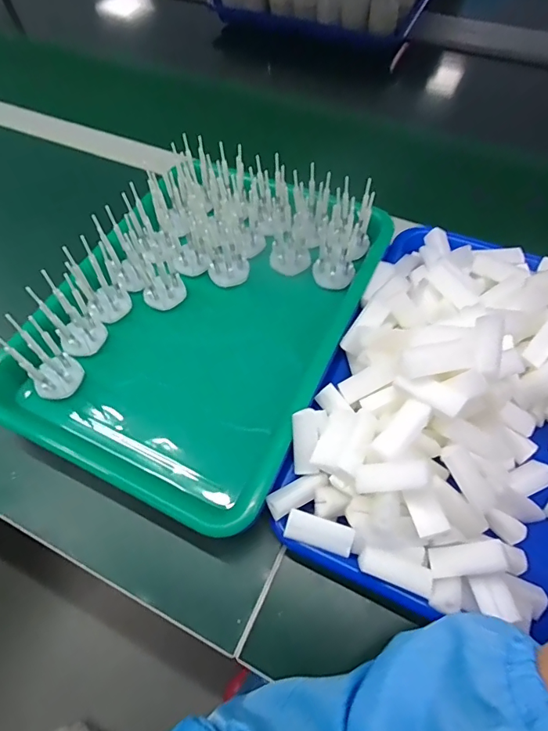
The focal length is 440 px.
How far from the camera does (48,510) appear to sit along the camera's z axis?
348 millimetres

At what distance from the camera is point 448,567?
281 mm

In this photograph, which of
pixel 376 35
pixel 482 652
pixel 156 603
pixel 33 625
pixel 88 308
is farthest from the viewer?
pixel 33 625

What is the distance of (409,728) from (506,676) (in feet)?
0.167

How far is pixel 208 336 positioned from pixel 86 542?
0.644ft

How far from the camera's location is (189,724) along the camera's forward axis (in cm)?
24.2

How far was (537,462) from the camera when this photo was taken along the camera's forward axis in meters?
0.334

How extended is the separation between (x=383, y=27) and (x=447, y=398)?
644mm

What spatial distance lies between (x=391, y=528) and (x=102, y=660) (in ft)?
2.941

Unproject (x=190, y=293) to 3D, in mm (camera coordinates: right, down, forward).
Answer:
(-80, -69, 424)

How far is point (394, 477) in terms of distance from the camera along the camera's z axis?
0.897ft

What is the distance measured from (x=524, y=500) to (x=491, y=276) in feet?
0.634

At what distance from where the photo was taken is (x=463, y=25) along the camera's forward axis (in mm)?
773

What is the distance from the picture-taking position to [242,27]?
2.421 feet

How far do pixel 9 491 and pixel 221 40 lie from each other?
801mm

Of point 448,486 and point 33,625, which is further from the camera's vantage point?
point 33,625

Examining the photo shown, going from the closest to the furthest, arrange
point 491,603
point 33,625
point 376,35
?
point 491,603, point 376,35, point 33,625

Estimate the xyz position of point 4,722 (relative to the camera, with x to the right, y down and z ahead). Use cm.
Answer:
(-49.7, 65.9, 81.3)

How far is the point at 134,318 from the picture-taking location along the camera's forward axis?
410 mm

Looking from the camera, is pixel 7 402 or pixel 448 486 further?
pixel 7 402

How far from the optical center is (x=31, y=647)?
865 mm

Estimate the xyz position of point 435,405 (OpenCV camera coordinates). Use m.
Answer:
(0.104, 0.026, 0.283)

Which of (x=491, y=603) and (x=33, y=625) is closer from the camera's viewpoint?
(x=491, y=603)
